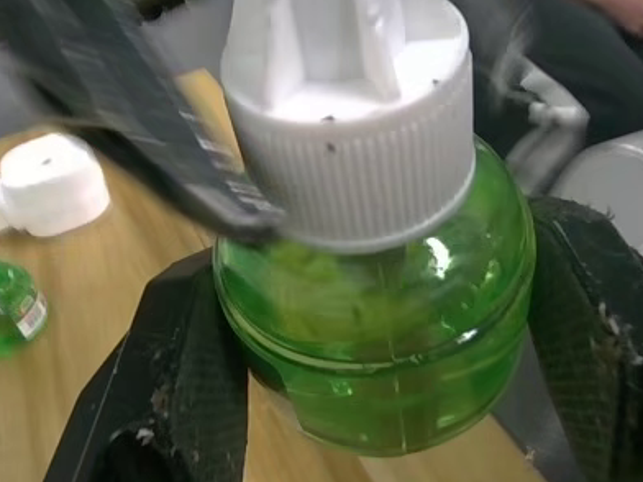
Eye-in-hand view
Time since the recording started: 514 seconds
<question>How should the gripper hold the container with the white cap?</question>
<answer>Gently and upright, without squeezing hard.</answer>
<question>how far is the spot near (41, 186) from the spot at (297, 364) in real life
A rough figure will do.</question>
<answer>Somewhere around 348mm.</answer>
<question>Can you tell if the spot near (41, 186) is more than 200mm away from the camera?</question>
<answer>yep</answer>
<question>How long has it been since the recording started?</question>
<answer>514 seconds</answer>
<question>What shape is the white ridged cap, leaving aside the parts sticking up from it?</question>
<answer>It is roughly cylindrical, with a round rim.</answer>
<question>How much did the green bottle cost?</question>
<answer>I can't tell the price from the photo.</answer>
